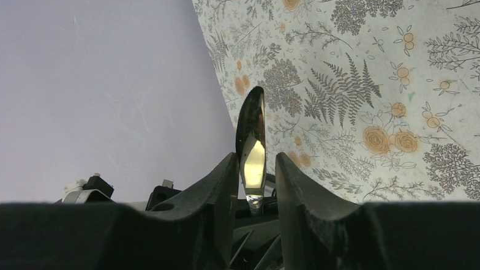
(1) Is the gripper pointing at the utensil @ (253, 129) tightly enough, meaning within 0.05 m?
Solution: Yes
